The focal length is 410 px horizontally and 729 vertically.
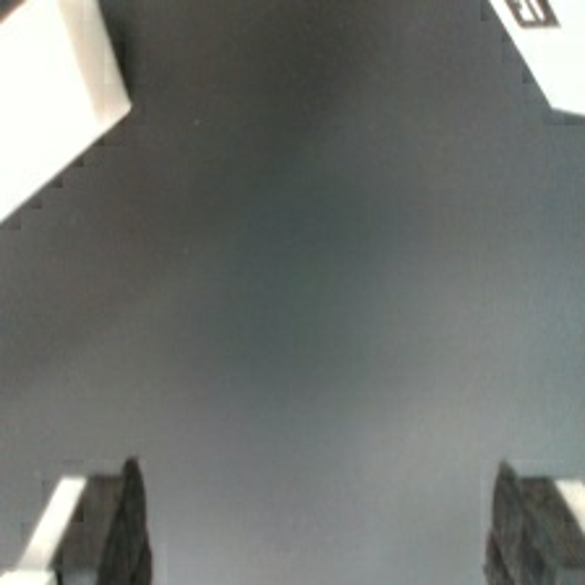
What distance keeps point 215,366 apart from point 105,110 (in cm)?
6.0

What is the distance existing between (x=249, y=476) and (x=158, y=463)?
0.112 ft

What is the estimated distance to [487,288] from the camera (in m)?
0.152

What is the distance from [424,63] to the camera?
0.137 m

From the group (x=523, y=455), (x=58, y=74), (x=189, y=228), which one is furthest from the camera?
(x=523, y=455)

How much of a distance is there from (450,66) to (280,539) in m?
0.116

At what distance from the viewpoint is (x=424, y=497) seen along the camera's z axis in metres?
0.165

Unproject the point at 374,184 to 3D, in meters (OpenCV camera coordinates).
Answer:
(0.027, -0.020, 0.143)

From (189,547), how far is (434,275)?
110 mm

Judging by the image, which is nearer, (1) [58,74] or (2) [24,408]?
(1) [58,74]

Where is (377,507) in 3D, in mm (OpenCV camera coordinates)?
(32, 49, 165)

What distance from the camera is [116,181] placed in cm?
13.6

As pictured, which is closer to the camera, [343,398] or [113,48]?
[113,48]

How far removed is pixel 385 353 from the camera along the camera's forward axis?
0.504ft

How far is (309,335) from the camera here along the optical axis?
15.0cm

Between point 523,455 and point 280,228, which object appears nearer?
point 280,228

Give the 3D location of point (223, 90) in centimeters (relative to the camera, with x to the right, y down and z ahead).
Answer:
(-2.4, -3.6, 13.4)

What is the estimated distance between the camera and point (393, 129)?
0.140 metres

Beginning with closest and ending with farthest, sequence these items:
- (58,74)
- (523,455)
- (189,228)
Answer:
(58,74) → (189,228) → (523,455)

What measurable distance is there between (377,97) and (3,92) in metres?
0.112

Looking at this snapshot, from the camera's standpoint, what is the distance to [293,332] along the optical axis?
150 mm

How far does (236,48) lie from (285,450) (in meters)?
0.084

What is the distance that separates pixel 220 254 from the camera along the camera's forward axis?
143mm
